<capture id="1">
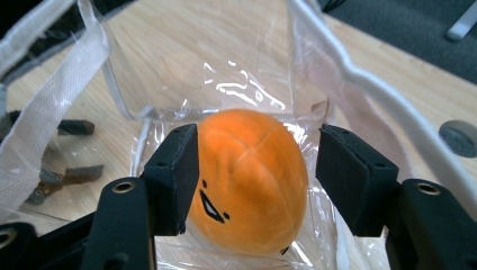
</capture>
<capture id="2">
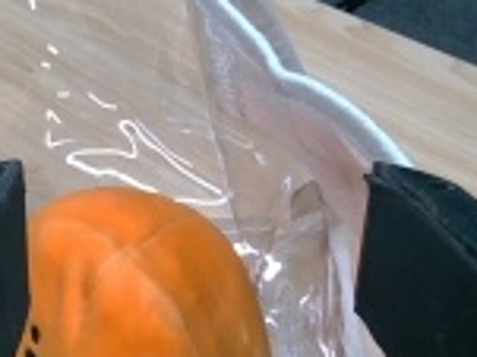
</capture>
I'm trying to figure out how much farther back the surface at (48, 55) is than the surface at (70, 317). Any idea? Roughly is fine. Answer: 28 cm
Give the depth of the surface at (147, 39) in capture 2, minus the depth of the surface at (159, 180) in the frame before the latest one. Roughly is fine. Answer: 42 cm
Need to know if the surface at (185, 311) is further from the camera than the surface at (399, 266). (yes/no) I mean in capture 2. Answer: yes
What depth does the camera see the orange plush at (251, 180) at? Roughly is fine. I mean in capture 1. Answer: 15 cm
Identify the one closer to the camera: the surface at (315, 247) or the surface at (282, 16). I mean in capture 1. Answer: the surface at (315, 247)
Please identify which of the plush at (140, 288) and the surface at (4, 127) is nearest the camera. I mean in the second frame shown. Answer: the plush at (140, 288)
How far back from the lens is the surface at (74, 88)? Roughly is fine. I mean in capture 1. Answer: 21 cm
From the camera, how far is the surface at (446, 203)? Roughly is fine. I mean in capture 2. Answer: 9 cm
